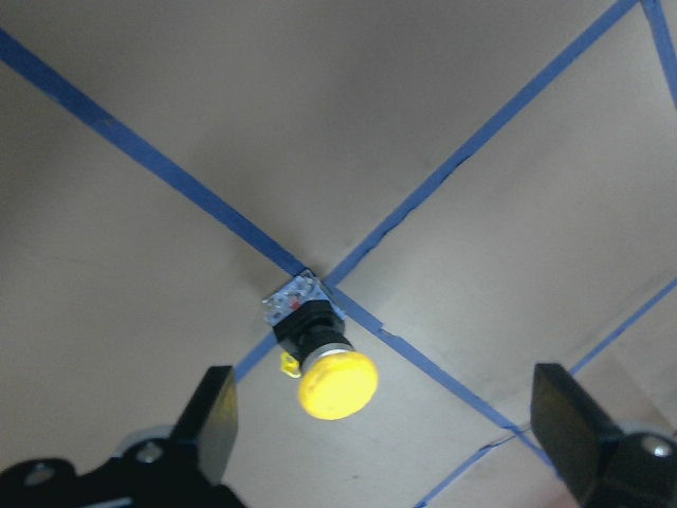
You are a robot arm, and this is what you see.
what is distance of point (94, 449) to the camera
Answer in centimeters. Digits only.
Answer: 29.5
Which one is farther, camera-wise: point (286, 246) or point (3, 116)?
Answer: point (286, 246)
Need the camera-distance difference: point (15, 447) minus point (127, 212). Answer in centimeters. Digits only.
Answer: 6.5
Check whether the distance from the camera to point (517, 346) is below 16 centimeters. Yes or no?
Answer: No.
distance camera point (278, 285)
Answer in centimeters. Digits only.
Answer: 25.8
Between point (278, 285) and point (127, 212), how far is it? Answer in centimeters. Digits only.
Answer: 8.3
